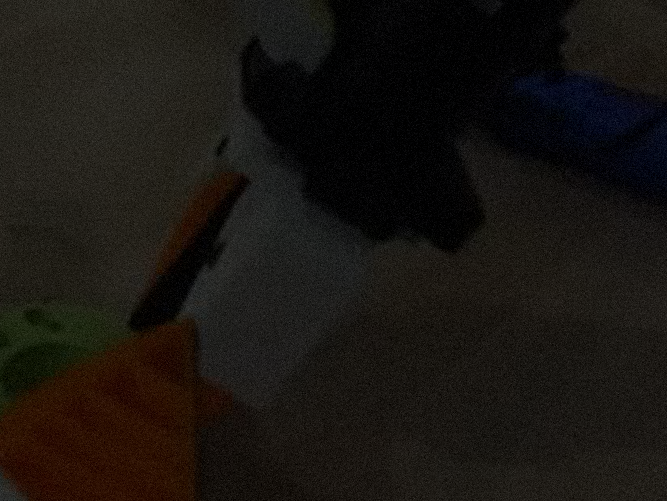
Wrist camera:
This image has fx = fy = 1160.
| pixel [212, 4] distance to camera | 28.6 inches. |
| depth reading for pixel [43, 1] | 27.2 inches. |
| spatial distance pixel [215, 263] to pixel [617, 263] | 10.9 inches. |
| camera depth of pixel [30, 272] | 18.5 inches. |
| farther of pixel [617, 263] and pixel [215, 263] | Pixel [617, 263]. |
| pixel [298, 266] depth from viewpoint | 12.7 inches. |
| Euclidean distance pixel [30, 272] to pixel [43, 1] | 10.9 inches. |
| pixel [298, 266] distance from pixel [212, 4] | 17.3 inches. |
